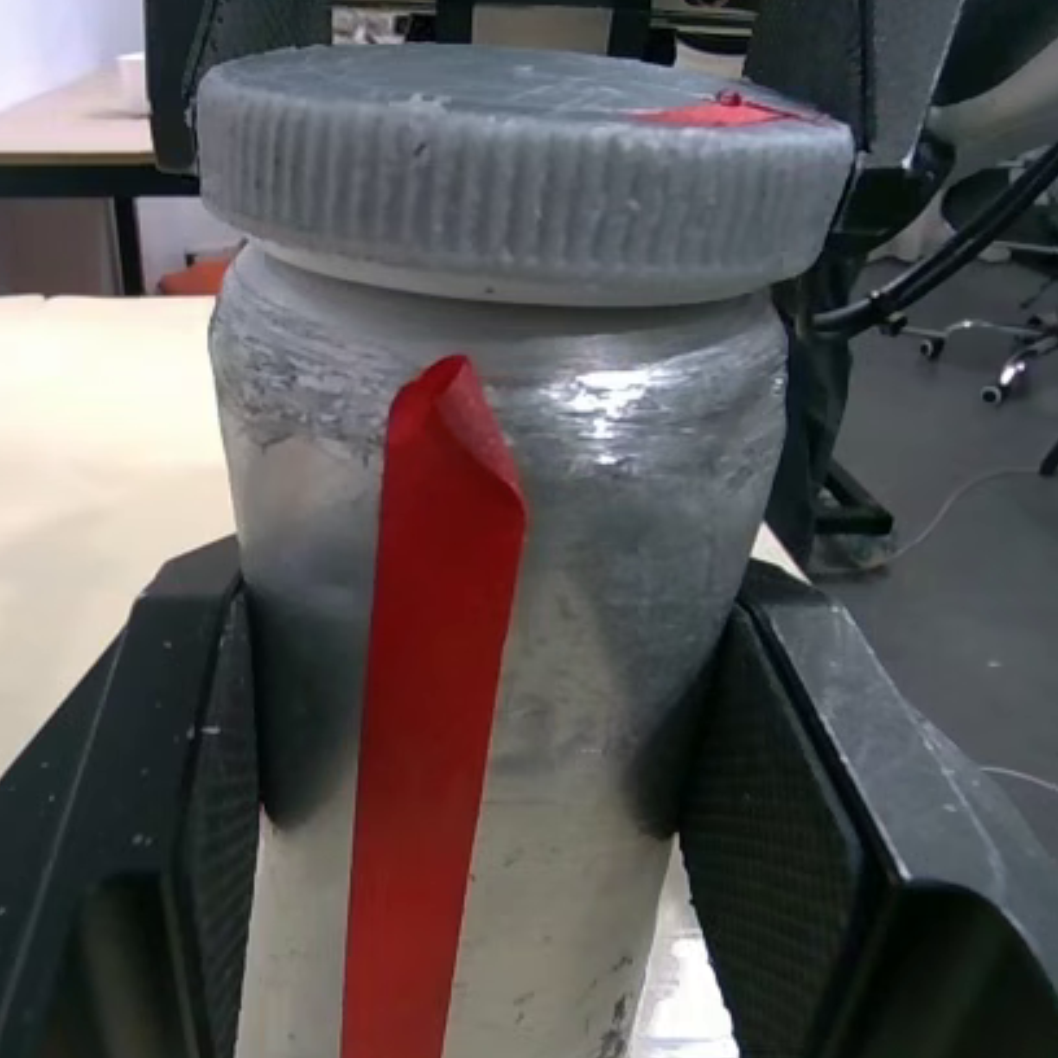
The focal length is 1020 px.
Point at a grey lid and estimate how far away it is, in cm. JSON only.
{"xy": [553, 175], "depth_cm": 5.8}
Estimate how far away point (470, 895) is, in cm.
8.0
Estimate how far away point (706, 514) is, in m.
0.07
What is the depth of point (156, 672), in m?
0.07
